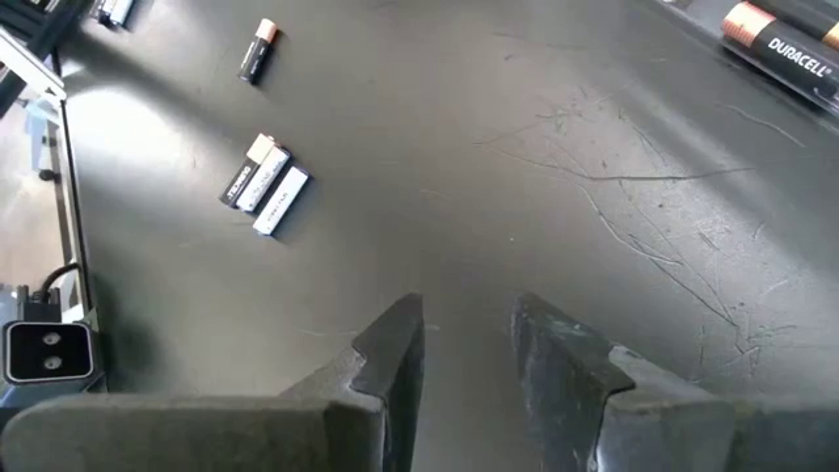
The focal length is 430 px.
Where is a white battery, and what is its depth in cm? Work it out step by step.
Location: (295, 178)
Opposite edges: (259, 233), (301, 169)
Size in the image = √((301 − 259)² + (233 − 169)²) = 77 px
Actual size ≈ 4.4 cm
Distance from the camera = focal length × actual size / size in the image = 430 × 4.4 / 77 = 24.6 cm
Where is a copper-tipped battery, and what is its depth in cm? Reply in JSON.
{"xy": [266, 33], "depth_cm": 28.2}
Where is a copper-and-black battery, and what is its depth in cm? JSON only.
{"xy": [793, 57], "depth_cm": 13.7}
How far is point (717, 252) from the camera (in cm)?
14.2
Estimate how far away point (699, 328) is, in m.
0.140
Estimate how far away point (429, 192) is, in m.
0.203
